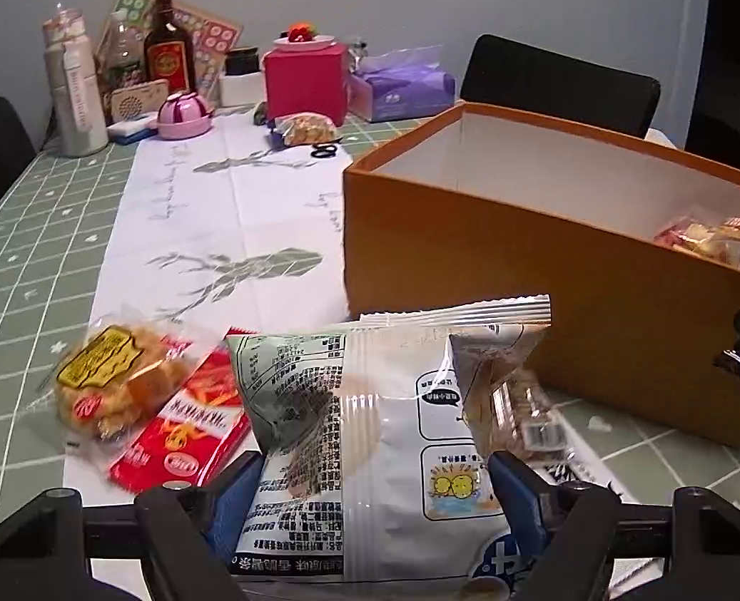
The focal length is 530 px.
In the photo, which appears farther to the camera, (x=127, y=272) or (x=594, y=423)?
(x=127, y=272)

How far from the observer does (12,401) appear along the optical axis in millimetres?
318

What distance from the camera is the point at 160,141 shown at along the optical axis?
2.569ft

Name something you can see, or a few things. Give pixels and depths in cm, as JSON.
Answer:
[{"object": "orange box", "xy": [559, 281], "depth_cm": 28.9}, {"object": "red packet", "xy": [186, 422], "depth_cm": 29.7}, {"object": "white snack bag", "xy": [379, 422], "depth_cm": 11.1}, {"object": "purple tissue pack", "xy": [400, 88], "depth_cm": 79.2}, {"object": "pink box", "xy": [304, 76], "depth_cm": 75.0}, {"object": "yellow-label snack bag", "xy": [108, 379], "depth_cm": 29.5}]

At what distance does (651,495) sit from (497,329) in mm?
198

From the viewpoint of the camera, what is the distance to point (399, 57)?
0.802 meters

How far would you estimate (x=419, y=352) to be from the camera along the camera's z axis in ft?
0.409

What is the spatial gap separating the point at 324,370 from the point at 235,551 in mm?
48

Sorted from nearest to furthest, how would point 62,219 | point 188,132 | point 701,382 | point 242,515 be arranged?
point 242,515 < point 701,382 < point 62,219 < point 188,132

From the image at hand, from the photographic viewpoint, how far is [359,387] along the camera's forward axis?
11.8cm

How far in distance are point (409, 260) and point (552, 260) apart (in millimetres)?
92

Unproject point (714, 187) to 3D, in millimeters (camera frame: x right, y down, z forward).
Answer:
(298, -104, 387)

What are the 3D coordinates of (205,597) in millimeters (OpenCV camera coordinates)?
(-23, 40, 62)

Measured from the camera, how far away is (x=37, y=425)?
0.301 m

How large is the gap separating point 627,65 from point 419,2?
0.622m

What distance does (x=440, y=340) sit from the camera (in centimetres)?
12.7

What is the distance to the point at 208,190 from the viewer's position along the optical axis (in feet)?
1.982

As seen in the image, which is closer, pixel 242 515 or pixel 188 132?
pixel 242 515
